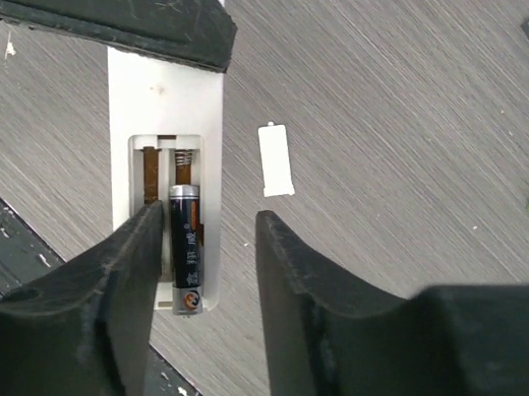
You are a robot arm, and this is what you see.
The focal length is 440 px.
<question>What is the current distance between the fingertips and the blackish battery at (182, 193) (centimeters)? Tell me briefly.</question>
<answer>Measured at the fingertips, my distance to the blackish battery at (182, 193) is 1.3 cm.</answer>
